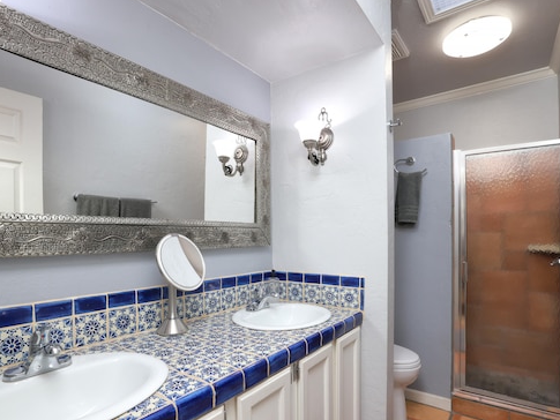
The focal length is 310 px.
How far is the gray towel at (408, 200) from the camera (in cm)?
229.3
